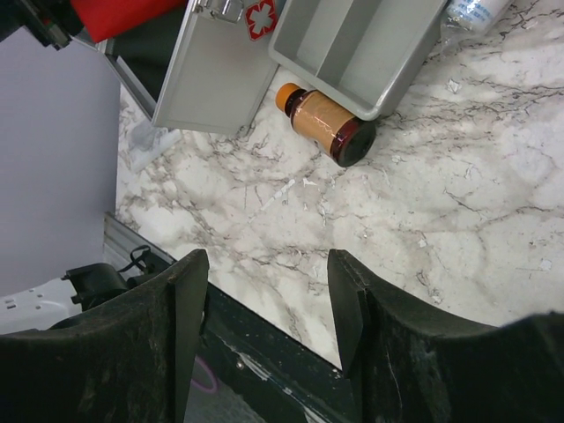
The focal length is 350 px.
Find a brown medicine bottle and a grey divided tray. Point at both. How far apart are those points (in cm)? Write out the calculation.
Brown medicine bottle: pixel (345, 137), depth ≈ 27.7 cm
Grey divided tray: pixel (361, 50), depth ≈ 30.6 cm
Difference in the image plane ≈ 8.6 cm
Depth difference = 30.6 − 27.7 = 2.9 cm
Straight-line distance = √(difference in the image plane² + depth difference²) = √(8.6² + 2.9²) = 9.1 cm
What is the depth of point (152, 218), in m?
0.601
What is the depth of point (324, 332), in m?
0.359
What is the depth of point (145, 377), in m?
0.079
